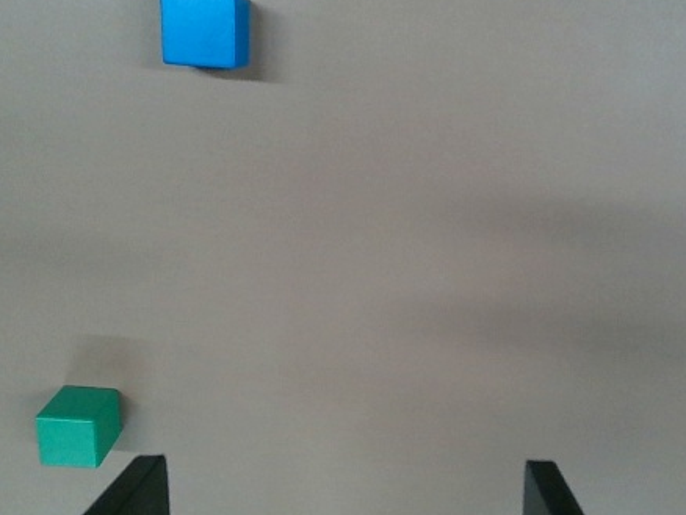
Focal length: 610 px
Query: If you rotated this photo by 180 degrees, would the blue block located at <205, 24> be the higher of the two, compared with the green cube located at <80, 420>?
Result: No.
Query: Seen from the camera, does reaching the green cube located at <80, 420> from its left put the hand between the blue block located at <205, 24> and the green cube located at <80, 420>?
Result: No.
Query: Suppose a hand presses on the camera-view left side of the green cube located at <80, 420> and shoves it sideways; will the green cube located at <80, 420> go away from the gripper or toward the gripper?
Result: Toward the gripper.
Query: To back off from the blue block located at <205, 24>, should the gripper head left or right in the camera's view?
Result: Right.
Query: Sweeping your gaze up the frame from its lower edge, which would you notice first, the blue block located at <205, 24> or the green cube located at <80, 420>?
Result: The green cube.
